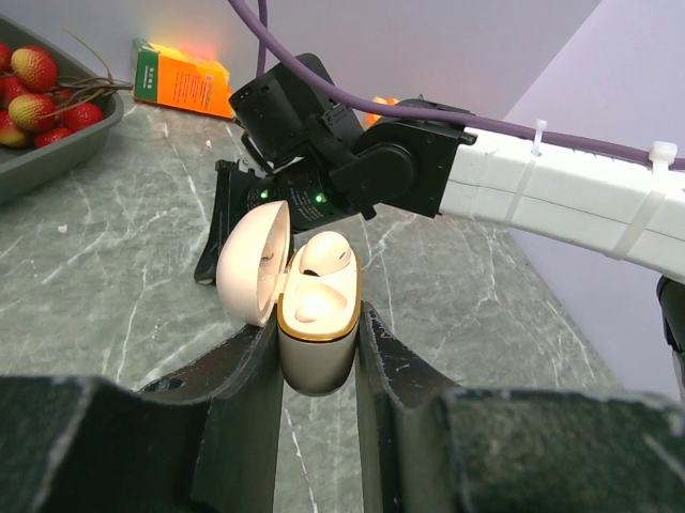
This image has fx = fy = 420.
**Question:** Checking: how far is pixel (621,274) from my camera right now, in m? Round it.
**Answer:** About 0.73 metres

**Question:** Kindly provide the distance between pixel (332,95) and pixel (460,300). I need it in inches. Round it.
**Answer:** About 18 inches

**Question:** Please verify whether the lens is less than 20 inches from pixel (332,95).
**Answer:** Yes

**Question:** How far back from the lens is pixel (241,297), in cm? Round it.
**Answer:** About 11 centimetres

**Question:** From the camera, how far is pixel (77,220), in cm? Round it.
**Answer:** About 43 centimetres

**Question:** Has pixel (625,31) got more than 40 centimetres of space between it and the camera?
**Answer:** Yes

